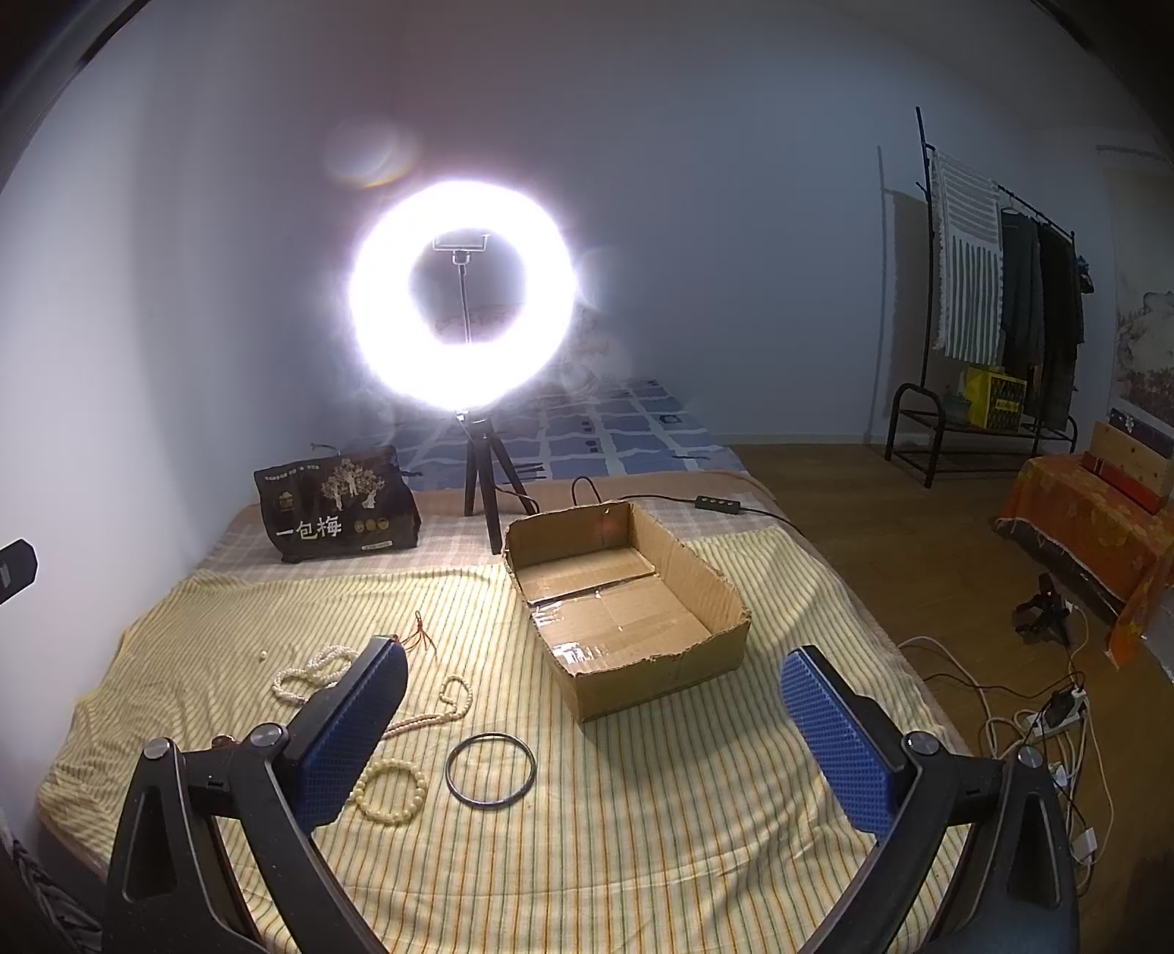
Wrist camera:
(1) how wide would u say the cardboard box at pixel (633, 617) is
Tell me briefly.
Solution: Close to 183 millimetres.
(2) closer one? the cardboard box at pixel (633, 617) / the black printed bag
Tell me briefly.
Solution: the cardboard box
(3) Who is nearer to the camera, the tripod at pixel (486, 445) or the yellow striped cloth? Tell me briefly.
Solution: I'd say the yellow striped cloth.
